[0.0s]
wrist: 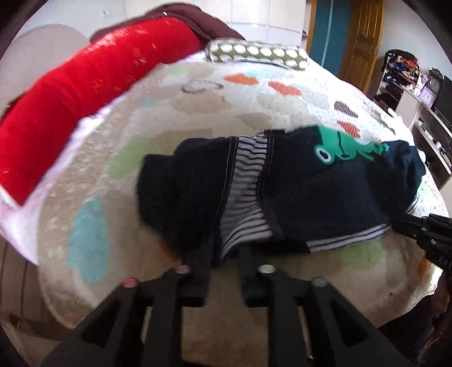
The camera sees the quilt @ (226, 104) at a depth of 30 cm.
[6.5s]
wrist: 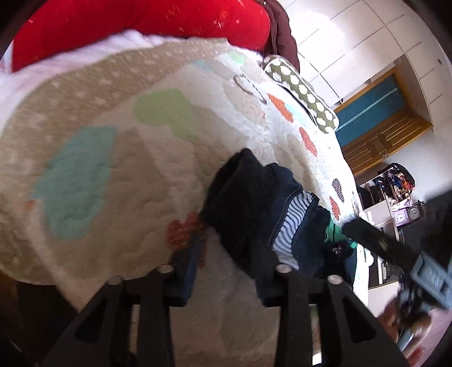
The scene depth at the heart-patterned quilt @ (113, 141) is 12 cm.
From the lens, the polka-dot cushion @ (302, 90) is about 56 cm away.
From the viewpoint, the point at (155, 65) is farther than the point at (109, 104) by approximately 7 cm.
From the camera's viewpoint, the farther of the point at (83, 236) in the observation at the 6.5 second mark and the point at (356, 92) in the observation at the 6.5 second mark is the point at (356, 92) in the observation at the 6.5 second mark.
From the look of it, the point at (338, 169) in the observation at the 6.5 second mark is 52 cm from the camera.
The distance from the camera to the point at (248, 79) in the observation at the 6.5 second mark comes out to 41 cm.
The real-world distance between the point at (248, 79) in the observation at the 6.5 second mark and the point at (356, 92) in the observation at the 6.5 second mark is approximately 274 cm.
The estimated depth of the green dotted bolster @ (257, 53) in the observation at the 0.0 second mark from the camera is 50 cm.
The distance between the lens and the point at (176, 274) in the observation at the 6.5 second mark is 7 cm.
